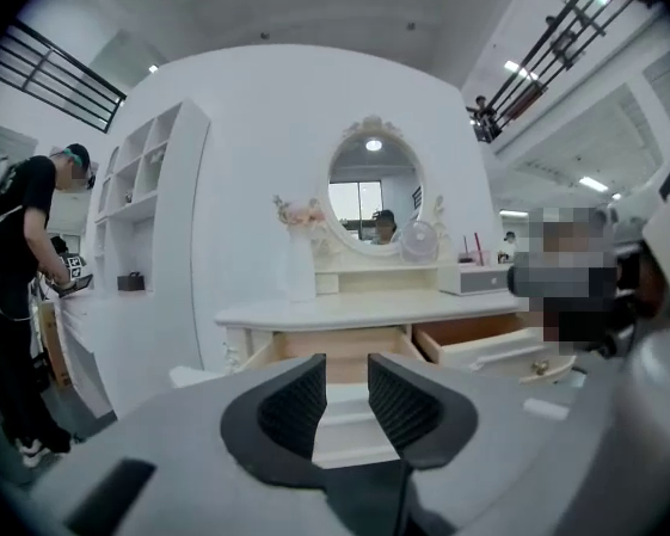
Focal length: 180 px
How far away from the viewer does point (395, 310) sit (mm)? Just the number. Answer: 395
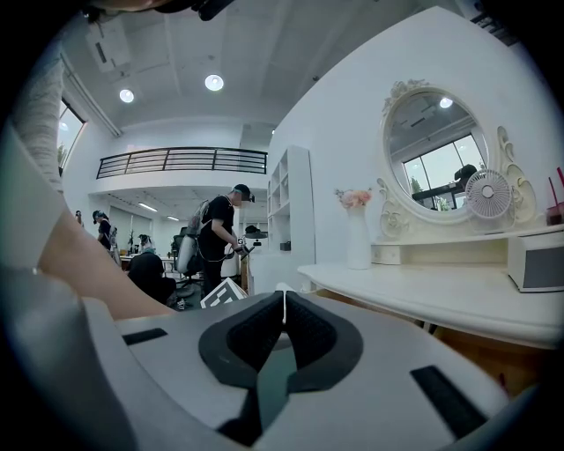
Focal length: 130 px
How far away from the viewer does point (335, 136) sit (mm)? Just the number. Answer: 925
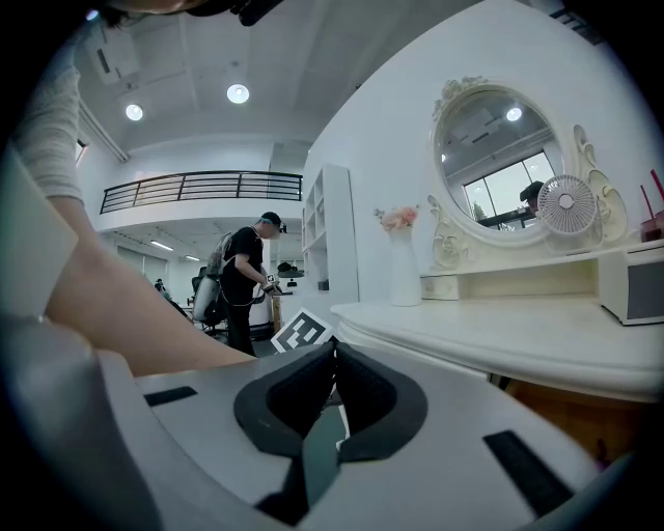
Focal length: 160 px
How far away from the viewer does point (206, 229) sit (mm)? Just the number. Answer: 3408
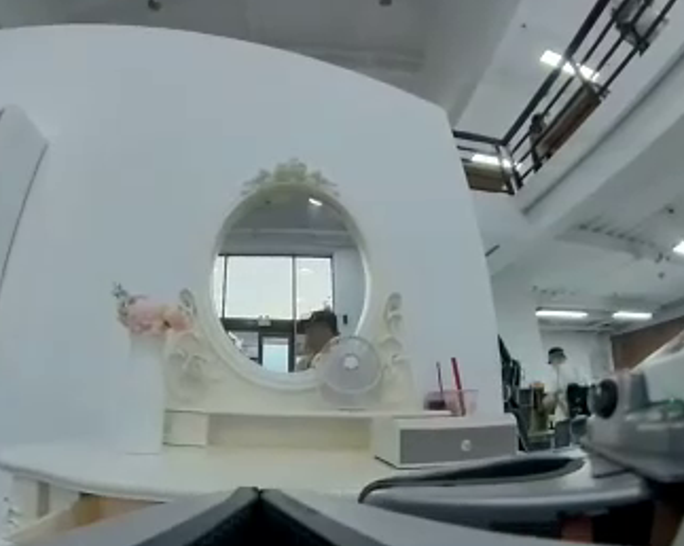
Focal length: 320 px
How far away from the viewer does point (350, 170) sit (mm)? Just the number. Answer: 1103
